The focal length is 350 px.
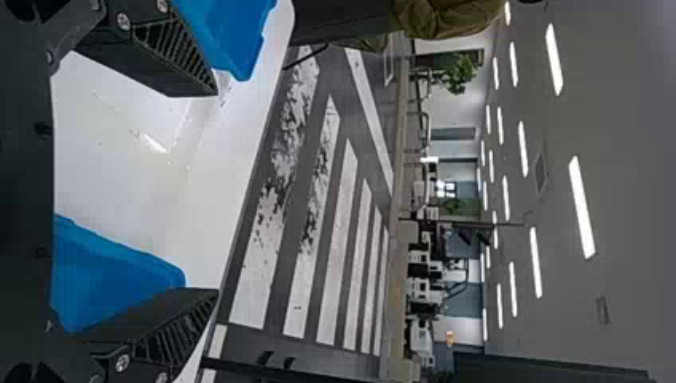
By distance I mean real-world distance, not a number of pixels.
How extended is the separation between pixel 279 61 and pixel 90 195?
0.565 meters

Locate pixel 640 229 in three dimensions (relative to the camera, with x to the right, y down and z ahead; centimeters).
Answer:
(256.2, 33.8, 296.5)

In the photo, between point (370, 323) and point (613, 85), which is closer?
point (613, 85)

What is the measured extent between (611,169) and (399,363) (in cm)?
479.2

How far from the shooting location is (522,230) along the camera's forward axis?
689.7 cm

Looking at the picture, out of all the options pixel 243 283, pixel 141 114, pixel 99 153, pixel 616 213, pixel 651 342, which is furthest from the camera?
pixel 616 213

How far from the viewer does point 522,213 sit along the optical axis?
265.69 inches

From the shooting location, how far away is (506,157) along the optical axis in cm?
726.8

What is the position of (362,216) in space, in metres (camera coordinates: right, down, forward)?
(0.264, 0.361, 4.766)

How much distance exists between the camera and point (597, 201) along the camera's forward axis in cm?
379.2

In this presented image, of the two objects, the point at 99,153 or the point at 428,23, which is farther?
the point at 428,23

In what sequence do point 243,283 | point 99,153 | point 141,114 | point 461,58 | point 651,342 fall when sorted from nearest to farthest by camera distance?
point 99,153 → point 141,114 → point 243,283 → point 651,342 → point 461,58

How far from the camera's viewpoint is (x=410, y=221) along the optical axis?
7.167 metres

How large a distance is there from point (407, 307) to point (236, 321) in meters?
8.149

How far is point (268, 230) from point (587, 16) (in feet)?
14.747

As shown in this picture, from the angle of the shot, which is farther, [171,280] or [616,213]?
[616,213]

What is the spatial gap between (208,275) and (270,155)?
1.800 meters

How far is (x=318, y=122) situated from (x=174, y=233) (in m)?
2.735

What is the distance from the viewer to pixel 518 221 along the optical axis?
6932mm

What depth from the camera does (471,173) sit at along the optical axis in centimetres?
783.8

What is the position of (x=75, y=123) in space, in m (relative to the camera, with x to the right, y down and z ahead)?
(-0.293, -0.073, 0.376)

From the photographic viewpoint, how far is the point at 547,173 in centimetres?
548.4

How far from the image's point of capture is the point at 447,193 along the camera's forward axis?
7993 mm
